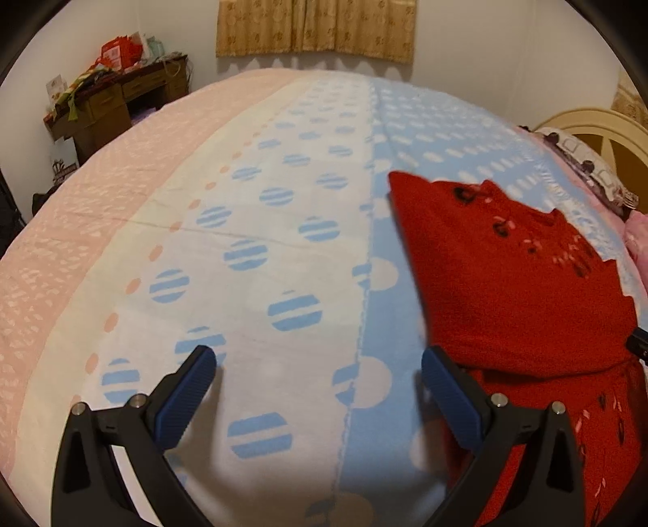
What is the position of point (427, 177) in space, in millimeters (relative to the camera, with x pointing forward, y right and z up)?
(247, 126, 114)

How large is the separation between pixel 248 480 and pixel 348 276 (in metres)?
0.130

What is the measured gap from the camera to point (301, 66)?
1.371m

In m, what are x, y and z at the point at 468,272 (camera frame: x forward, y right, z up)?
(0.127, 0.090, 0.003)

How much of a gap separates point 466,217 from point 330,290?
0.156 meters

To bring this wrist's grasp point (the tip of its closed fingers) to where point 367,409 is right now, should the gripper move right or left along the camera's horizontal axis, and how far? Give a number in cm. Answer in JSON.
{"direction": "right", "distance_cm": 2.5}

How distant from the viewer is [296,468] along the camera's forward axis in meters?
0.088

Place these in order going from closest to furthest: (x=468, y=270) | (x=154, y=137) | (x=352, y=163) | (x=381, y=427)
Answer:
(x=381, y=427)
(x=468, y=270)
(x=352, y=163)
(x=154, y=137)

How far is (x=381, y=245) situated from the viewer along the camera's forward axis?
0.174 metres

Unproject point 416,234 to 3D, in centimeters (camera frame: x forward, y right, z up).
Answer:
(16.0, 6.9, 3.0)

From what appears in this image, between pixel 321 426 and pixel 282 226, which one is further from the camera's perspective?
pixel 282 226

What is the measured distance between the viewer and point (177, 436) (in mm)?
63

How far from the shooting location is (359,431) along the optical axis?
0.101 meters

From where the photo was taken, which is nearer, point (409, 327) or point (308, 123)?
point (409, 327)

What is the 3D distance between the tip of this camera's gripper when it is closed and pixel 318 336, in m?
0.003

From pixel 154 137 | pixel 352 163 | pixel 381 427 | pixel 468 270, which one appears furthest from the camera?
pixel 154 137

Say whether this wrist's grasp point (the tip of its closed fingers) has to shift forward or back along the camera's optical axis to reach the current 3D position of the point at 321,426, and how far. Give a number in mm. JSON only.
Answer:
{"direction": "back", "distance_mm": 29}

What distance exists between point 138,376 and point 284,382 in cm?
8.5

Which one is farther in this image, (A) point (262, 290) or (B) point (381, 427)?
(A) point (262, 290)

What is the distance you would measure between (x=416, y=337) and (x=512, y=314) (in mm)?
62

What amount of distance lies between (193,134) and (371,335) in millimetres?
373

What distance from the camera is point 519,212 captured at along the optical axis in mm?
221

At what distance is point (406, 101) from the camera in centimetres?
49.7

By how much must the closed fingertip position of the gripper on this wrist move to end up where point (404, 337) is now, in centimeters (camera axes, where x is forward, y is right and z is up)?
(0.1, 5.0, 0.1)

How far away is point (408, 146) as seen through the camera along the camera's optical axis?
29.8cm

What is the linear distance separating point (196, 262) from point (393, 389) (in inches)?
5.75

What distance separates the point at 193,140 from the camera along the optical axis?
0.935 ft
